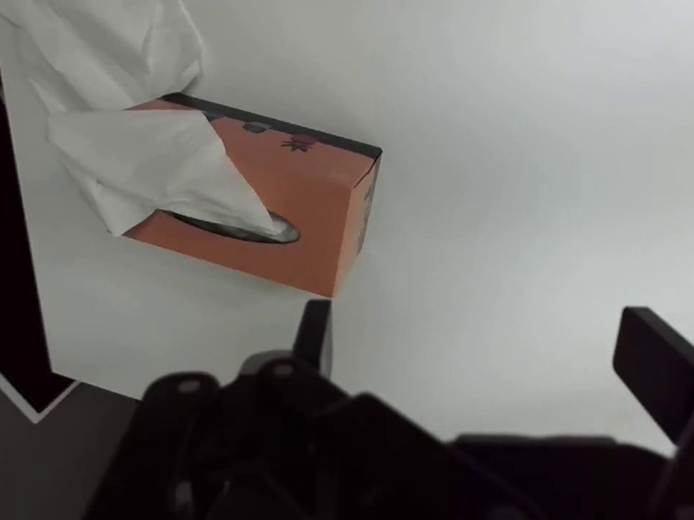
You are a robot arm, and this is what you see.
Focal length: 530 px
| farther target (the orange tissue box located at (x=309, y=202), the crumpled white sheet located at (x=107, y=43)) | crumpled white sheet |
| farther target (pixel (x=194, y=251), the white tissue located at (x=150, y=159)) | pixel (x=194, y=251) |
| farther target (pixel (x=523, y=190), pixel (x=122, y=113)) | pixel (x=523, y=190) |
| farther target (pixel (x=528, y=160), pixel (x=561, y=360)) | pixel (x=561, y=360) |
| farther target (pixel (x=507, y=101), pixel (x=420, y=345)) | pixel (x=420, y=345) |
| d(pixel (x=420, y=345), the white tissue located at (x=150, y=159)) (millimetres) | 384 |
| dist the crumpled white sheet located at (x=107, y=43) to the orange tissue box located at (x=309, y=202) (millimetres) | 296 |
